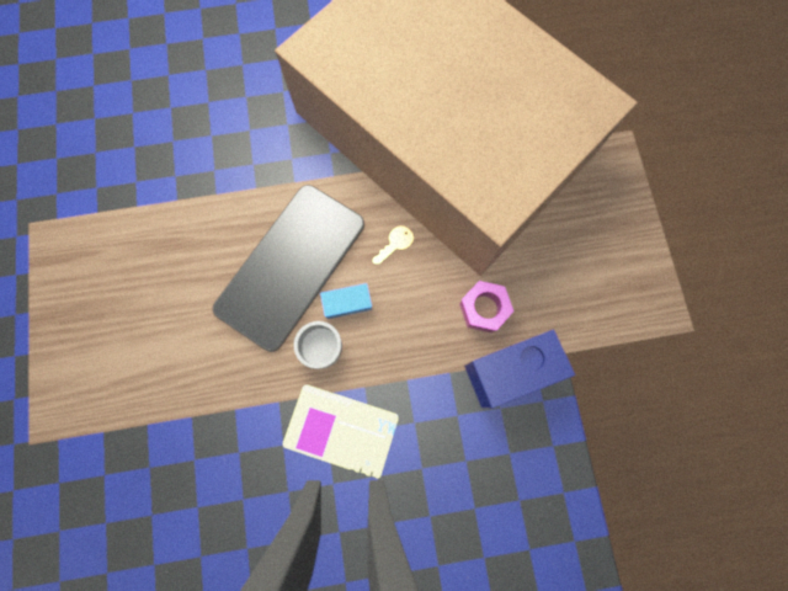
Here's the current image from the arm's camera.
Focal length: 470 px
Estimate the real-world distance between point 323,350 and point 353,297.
5.3 cm
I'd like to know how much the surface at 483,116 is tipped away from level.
0 deg
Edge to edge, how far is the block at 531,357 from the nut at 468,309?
1.7 cm
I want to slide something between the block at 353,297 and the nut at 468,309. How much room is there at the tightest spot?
7.8 cm
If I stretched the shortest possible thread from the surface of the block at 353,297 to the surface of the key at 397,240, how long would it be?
2.3 cm
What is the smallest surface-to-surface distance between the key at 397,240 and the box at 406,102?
1.3 cm
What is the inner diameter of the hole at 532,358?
1.9 cm
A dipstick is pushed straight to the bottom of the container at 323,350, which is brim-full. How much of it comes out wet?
1.9 cm
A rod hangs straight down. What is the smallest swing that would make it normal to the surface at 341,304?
1 deg
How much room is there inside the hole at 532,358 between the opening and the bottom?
0.6 cm
